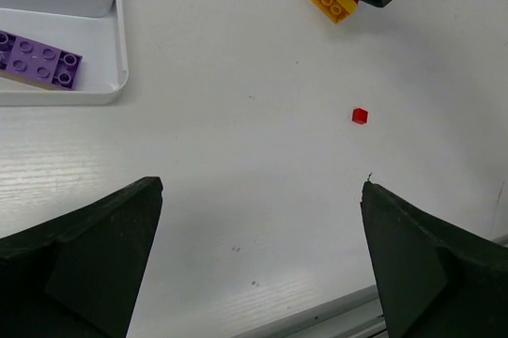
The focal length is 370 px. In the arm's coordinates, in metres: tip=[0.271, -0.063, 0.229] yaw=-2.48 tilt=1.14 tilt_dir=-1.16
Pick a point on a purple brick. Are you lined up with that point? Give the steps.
Purple brick: at (30, 59)
Where the gripper would land if lowered straight down: (151, 204)
Error right in the picture ≈ -0.106 m
Error up in the picture ≈ 0.108 m
Picture right, in the arm's axes = (cos(yaw), sin(yaw)) = (cos(-2.48), sin(-2.48)) = (-0.789, -0.614)
Picture up, in the arm's axes = (-sin(yaw), cos(yaw)) = (0.614, -0.789)
Move = error right × picture right + error up × picture up = -0.106 × (-0.789, -0.614) + 0.108 × (0.614, -0.789) = (0.150, -0.020) m
Goal = tip + move = (0.271, -0.063) + (0.150, -0.020) = (0.421, -0.083) m
Distance to move = √(0.150² + (-0.020)²) = 0.151 m
Lined up (within 0.02 m)? 0.151 ≥ 0.02, so no
